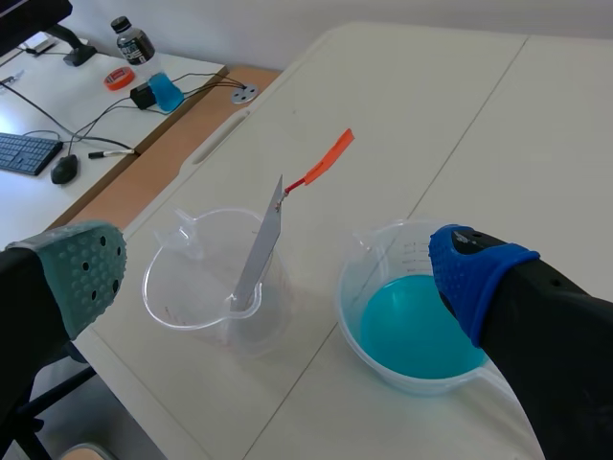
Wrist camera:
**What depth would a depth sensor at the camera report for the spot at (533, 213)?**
12.4 in.

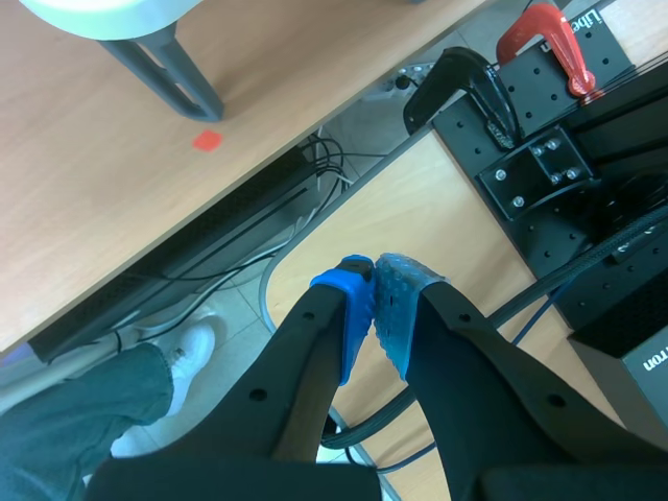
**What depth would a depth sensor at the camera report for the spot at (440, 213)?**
15.7 in.

